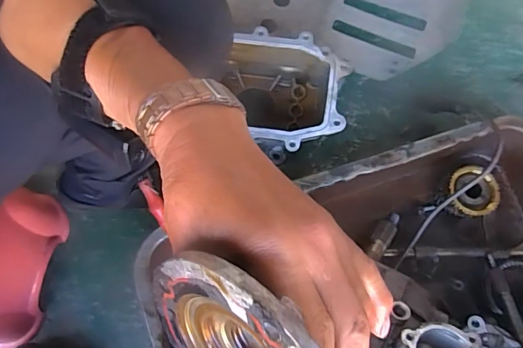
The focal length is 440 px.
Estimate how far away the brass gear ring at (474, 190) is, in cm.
68.3
